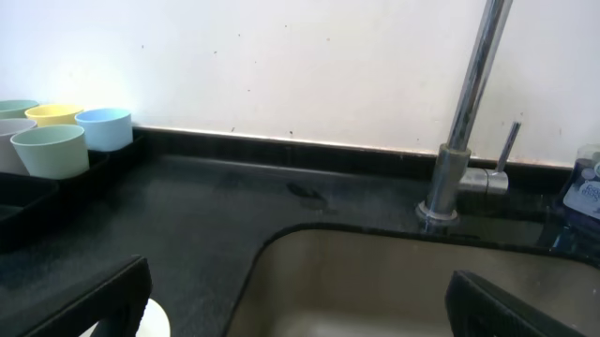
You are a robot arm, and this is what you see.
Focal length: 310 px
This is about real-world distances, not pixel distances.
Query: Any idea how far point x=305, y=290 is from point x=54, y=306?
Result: That's roughly 26.8 centimetres.
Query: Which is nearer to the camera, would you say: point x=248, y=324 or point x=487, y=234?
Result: Should be point x=248, y=324.
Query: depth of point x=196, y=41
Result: 47.0 centimetres, roughly.
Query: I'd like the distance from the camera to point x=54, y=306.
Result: I'd estimate 6.6 centimetres.
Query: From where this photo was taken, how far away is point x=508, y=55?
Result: The depth is 42.4 centimetres.
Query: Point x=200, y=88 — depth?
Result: It's roughly 50.2 centimetres from the lens.
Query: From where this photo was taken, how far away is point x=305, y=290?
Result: The depth is 31.1 centimetres.
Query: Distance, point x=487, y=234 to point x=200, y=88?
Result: Approximately 47.0 centimetres.
